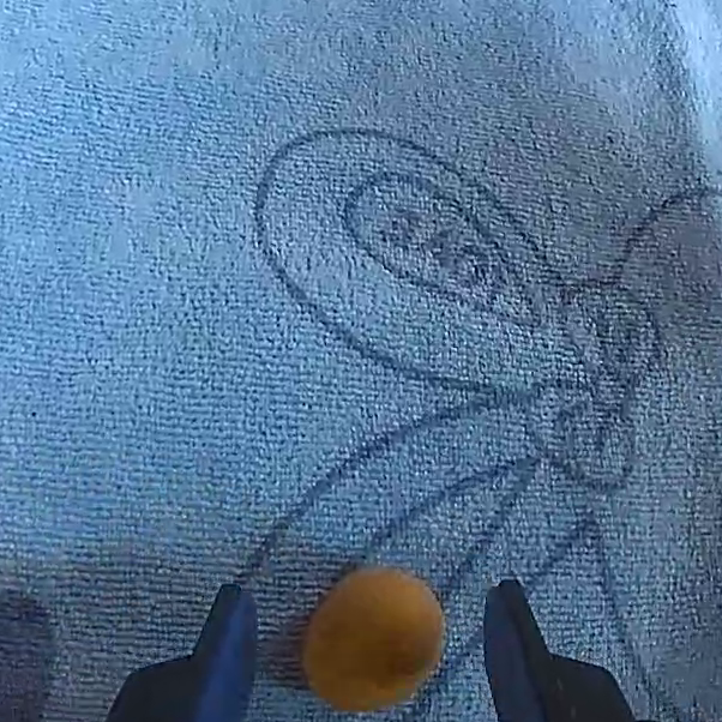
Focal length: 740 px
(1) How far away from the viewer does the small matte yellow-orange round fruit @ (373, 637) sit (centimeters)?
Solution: 12.7 cm
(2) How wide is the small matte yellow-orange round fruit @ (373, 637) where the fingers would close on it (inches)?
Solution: 1.1 in
